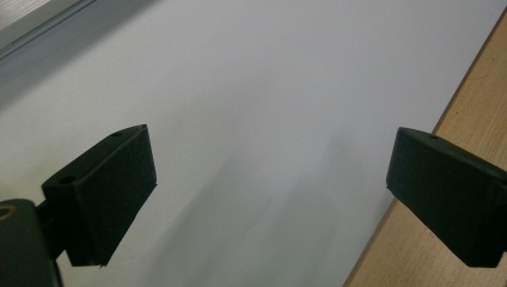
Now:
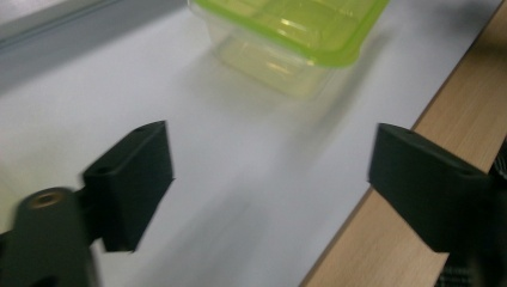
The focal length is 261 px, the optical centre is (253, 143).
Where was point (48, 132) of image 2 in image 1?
[50, 144]
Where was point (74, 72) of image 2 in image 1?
[70, 76]
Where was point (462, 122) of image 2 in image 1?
out of view
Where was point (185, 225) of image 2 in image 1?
[204, 230]
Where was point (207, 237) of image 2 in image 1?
[229, 241]
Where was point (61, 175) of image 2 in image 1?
hidden
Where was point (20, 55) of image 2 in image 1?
[16, 67]
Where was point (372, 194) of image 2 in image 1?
hidden
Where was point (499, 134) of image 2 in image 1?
out of view
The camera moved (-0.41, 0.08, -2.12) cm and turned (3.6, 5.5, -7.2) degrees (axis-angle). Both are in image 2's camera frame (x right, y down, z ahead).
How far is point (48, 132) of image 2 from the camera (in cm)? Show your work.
Same point in image 1: (50, 144)
Lens distortion: small
With the camera's turn undone = (50, 144) rotated by (-3.6, -5.5, 7.2) degrees = (7, 132)
Parallax in x = 7 − 48 = -41 px
Pixels from centre = 7 − 253 = -246 px
Depth = (focal length × move right − pixels from centre × move ahead) ÷ parallax = (261 × (-0.41) − (-246) × (-2.12)) ÷ (-41) = (-107.01 − 521.52) ÷ (-41) = -628.53 ÷ (-41) = 15.3 cm
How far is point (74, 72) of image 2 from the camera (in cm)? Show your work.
Same point in image 1: (70, 76)
Lens distortion: small
With the camera's turn undone = (70, 76) rotated by (-3.6, -5.5, 7.2) degrees = (43, 64)
Parallax in x = 43 − 74 = -31 px
Pixels from centre = 43 − 253 = -210 px
Depth = (focal length × move right − pixels from centre × move ahead) ÷ parallax = (261 × (-0.41) − (-210) × (-2.12)) ÷ (-31) = (-107.01 − 445.2) ÷ (-31) = -552.21 ÷ (-31) = 17.8 cm
